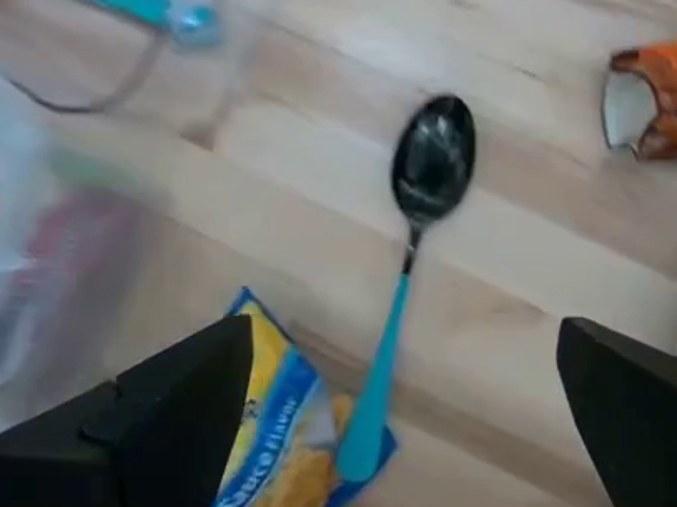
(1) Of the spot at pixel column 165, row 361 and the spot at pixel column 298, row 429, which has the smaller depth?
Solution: the spot at pixel column 165, row 361
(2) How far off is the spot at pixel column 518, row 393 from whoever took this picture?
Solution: 0.290 m
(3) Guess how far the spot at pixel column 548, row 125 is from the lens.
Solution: 0.284 m
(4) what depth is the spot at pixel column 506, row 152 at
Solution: 0.287 m
